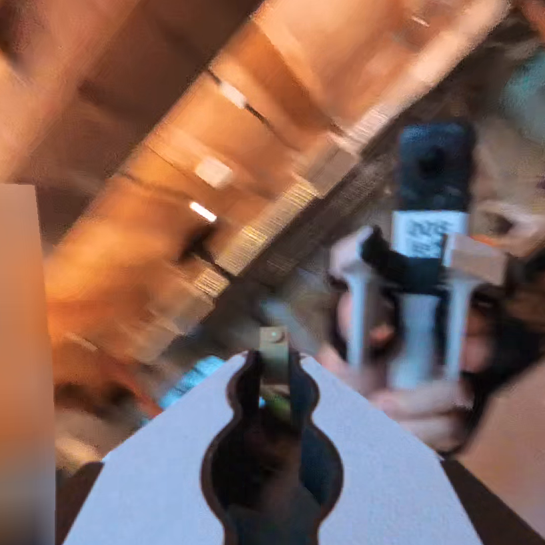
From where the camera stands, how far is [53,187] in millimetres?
3913

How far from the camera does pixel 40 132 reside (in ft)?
11.41

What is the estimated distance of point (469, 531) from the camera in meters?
0.07

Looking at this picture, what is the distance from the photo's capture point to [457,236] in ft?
0.69

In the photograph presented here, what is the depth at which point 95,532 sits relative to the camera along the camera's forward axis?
0.243 feet

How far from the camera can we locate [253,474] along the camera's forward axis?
11.952ft

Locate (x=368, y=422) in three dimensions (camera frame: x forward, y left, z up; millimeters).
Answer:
(101, -19, -30)

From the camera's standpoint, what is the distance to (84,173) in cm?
402.7

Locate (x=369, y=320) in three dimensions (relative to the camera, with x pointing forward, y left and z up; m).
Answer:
(0.247, -0.045, -0.026)

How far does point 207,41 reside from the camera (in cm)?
402.2

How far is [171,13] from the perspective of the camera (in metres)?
3.62
